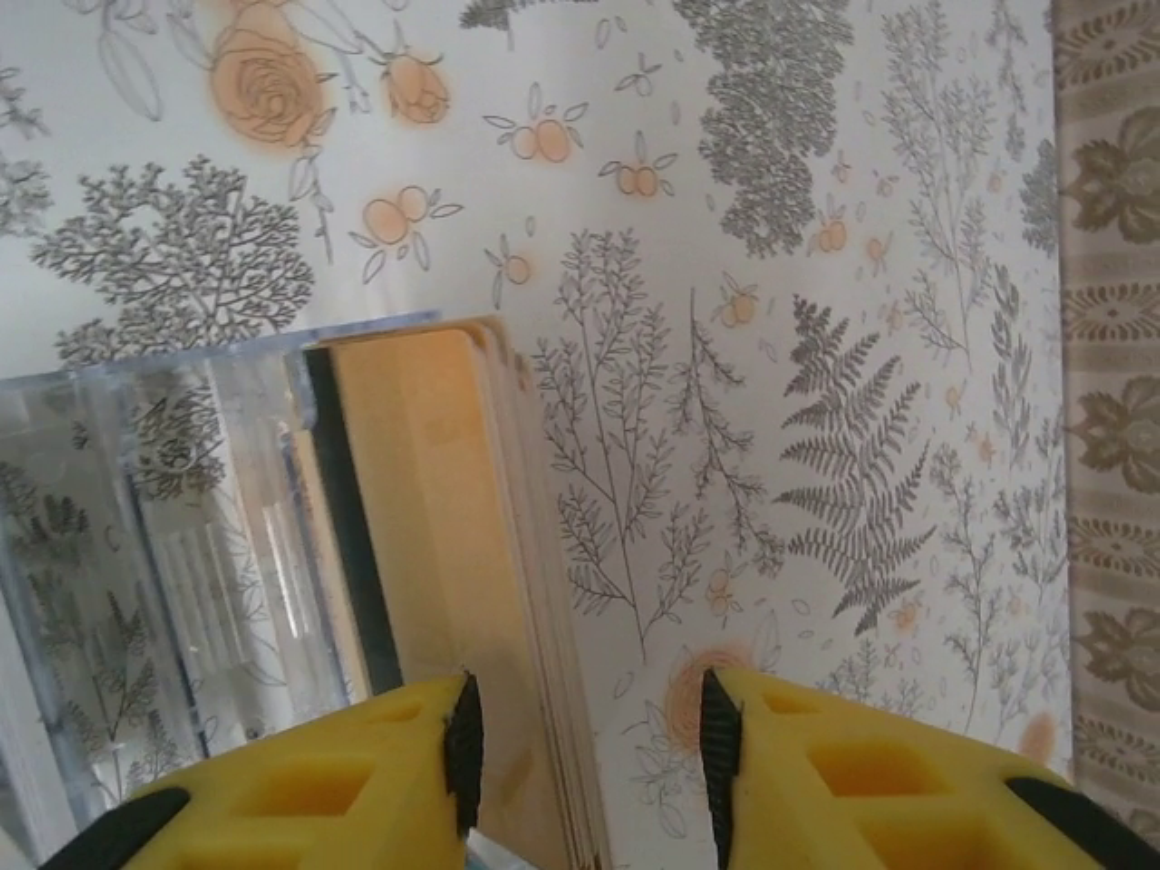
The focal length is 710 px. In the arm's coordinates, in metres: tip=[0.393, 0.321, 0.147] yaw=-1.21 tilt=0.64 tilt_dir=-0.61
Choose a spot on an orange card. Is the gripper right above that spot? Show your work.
Orange card: at (435, 526)
Going straight down, the gripper lands at: (560, 680)
Gap right in the image ≈ -0.012 m
Gap up in the image ≈ 0.021 m
Image right, in the arm's axes = (cos(yaw), sin(yaw)) = (cos(-1.21), sin(-1.21)) = (0.353, -0.936)
Image up, in the arm's axes = (-sin(yaw), cos(yaw)) = (0.936, 0.353)
Move = gap right * image right + gap up * image up = -0.012 * (0.353, -0.936) + 0.021 * (0.936, 0.353) = (0.015, 0.019) m
New position = tip + move = (0.393, 0.321) + (0.015, 0.019) = (0.408, 0.340) m
Length of the move = sqrt(0.015^2 + 0.019^2) = 0.024 m
Lined up (within 0.02 m)? 0.024 >= 0.02, so no
